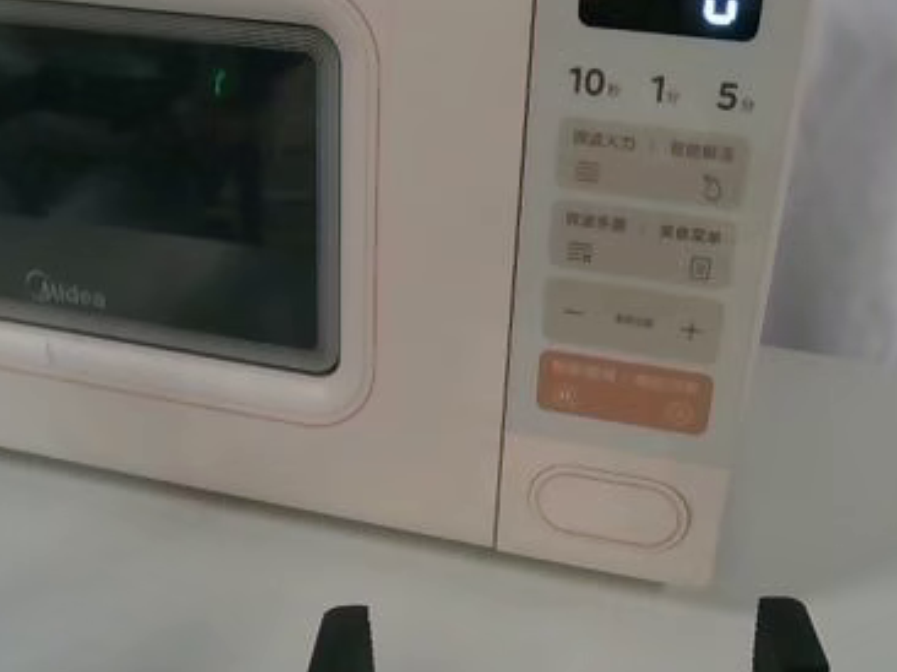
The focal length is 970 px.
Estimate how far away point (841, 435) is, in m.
0.49
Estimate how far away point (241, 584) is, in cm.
35.4
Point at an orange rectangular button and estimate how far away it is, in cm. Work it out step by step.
Pixel: (621, 391)
Opposite edges: (540, 378), (709, 406)
Span in pixels = √((709 − 540)² + (406 − 378)²) = 171 px
Actual span ≈ 5.8 cm
Depth = focal length × actual span / span in pixels = 970 × 5.8 / 171 = 32.9 cm
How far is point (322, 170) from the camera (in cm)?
32.8
